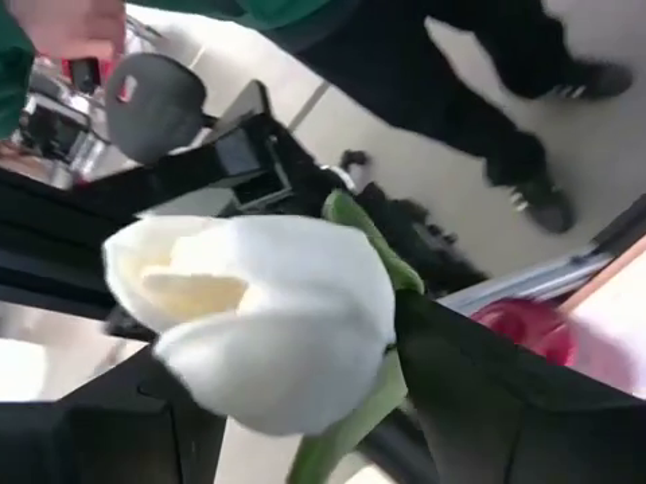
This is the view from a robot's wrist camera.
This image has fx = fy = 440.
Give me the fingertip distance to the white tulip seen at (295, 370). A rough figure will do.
4 cm.
